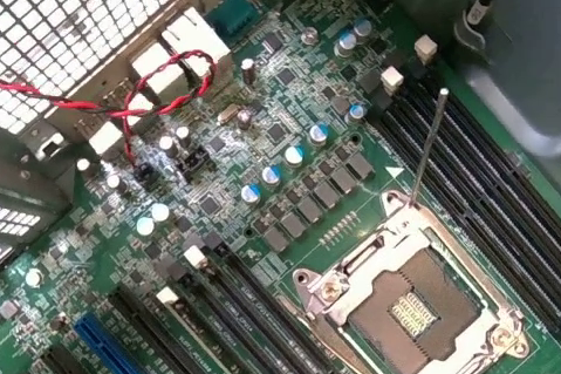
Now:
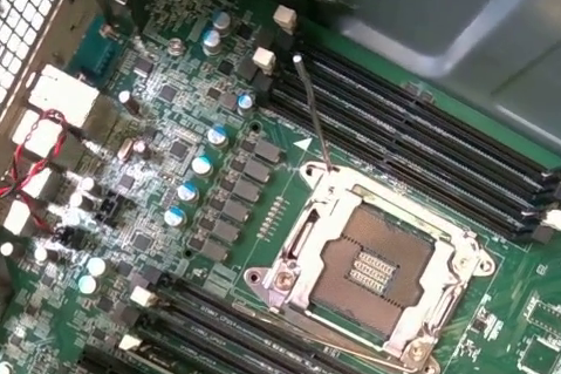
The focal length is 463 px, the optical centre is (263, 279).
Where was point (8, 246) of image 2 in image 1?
[85, 162]
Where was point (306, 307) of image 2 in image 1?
[340, 324]
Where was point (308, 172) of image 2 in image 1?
[388, 200]
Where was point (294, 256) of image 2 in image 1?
[348, 272]
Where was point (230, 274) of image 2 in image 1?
[280, 267]
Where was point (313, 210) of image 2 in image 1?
[380, 236]
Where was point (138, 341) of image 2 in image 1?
[175, 297]
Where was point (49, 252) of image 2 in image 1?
[121, 182]
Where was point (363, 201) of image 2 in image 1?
[430, 245]
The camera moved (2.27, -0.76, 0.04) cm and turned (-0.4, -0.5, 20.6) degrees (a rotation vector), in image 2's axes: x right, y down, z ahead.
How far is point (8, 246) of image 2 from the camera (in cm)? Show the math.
In image 1: (85, 162)
Lens distortion: small
Without the rotation = (85, 162) rotated by (0.4, 0.5, -20.6) degrees = (59, 228)
Parallax in x = 59 - 8 = 51 px
Pixels from centre = 59 - 263 = -204 px
Depth = (focal length · move right - pixels from centre · move ahead) / parallax = (463 · 2.27 - (-204) · 0.04) / 51 = (1051.01 - (-8.16)) / 51 = 1059.17 / 51 = 20.8 cm
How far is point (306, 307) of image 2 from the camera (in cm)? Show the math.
In image 1: (340, 324)
Lens distortion: small
Without the rotation = (340, 324) rotated by (0.4, 0.5, -20.6) degrees = (354, 290)
Parallax in x = 354 - 306 = 48 px
Pixels from centre = 354 - 263 = 91 px
Depth = (focal length · move right - pixels from centre · move ahead) / parallax = (463 · 2.27 - 91 · 0.04) / 48 = (1051.01 - 3.64) / 48 = 1047.37 / 48 = 21.8 cm
